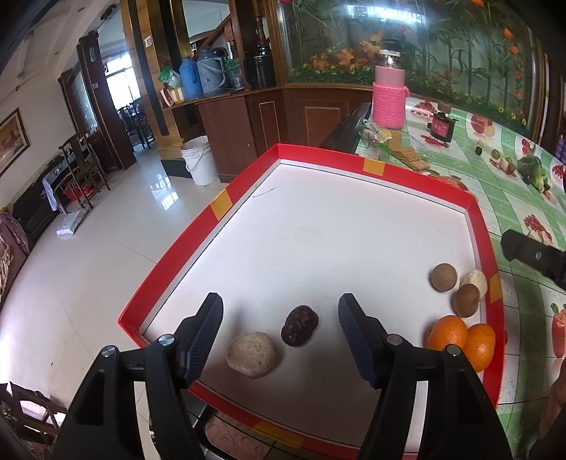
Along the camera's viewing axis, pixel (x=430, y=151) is 31.5 cm out.
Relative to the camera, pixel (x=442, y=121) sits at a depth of 32.5 cm.
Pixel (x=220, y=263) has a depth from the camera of 17.4 cm.
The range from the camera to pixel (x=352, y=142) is 33.8 cm.
